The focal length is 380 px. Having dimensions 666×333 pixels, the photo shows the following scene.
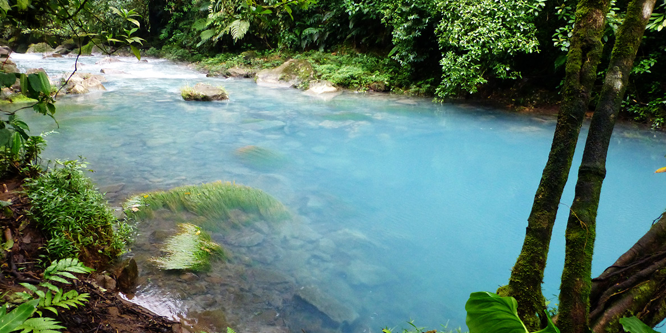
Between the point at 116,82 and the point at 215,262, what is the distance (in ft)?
37.3

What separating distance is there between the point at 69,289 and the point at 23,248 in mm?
594

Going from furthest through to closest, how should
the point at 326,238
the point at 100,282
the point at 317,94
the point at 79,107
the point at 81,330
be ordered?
1. the point at 317,94
2. the point at 79,107
3. the point at 326,238
4. the point at 100,282
5. the point at 81,330

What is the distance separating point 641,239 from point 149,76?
14834mm

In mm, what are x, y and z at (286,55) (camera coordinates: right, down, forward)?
(-1908, -4491, 15545)

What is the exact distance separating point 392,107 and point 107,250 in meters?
8.06

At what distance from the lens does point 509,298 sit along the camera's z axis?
3.98 feet

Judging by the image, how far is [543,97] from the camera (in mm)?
9810

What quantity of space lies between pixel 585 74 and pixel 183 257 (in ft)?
10.1

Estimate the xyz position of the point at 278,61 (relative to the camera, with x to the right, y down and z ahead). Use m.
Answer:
(-2.18, -4.19, 15.22)

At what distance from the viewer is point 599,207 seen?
4.77 meters

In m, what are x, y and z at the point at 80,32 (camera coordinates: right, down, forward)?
(-1.55, -0.82, 2.35)

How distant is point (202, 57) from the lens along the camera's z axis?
56.9 ft

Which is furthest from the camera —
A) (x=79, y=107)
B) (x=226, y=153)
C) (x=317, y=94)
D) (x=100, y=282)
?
(x=317, y=94)

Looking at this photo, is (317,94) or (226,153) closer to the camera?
(226,153)

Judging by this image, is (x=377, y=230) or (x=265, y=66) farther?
(x=265, y=66)

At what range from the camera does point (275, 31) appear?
16.6 m

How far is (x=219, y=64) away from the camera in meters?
15.7

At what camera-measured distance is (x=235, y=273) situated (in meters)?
3.23

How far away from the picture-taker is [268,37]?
16.8m

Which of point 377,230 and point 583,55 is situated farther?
point 377,230

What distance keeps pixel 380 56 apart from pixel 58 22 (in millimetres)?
12327

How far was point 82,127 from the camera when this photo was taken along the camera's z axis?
7.22 meters
